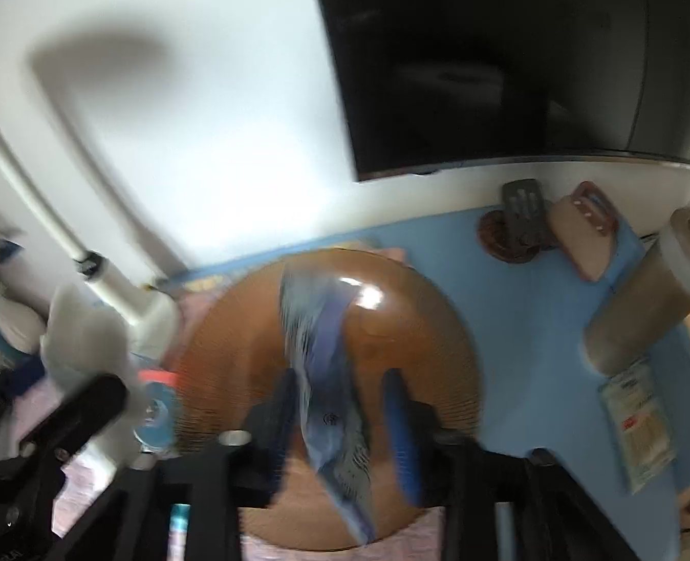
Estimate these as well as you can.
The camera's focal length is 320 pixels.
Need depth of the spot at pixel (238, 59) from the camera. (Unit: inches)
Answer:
Around 8.9 inches.
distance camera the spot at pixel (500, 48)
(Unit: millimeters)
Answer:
Roughly 160 millimeters.
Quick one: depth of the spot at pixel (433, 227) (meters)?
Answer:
About 0.416 meters.
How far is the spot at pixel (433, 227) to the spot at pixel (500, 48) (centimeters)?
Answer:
approx 27.2 centimeters
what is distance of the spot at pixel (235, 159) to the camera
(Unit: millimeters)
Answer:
Estimated at 314 millimeters.
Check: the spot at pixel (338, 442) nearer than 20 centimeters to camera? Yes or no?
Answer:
yes
